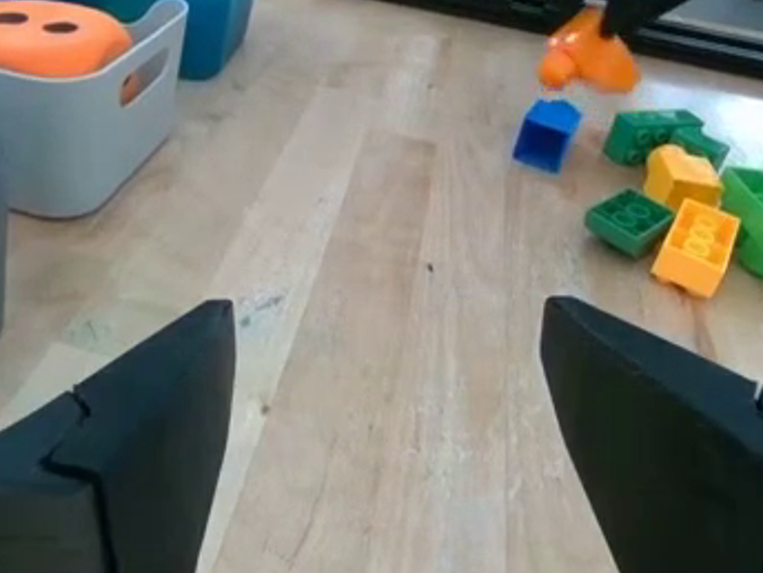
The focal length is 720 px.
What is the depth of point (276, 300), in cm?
34.7
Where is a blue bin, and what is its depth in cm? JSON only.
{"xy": [207, 36], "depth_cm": 50.7}
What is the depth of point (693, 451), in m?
0.069
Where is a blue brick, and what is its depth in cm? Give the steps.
Position in the image: (551, 121)
Opposite edges: (533, 164), (560, 101)
Apparent size = √((560 − 533)² + (164 − 101)²) = 69 px
Actual size ≈ 4.9 cm
Depth = focal length × actual size ÷ apparent size = 720 × 4.9 ÷ 69 = 51.1 cm
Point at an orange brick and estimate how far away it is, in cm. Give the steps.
Position in the image: (695, 256)
Opposite edges: (669, 235), (729, 262)
Apparent size = √((729 − 669)² + (262 − 235)²) = 66 px
Actual size ≈ 3.4 cm
Depth = focal length × actual size ÷ apparent size = 720 × 3.4 ÷ 66 = 37.1 cm
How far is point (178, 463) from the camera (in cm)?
7.7
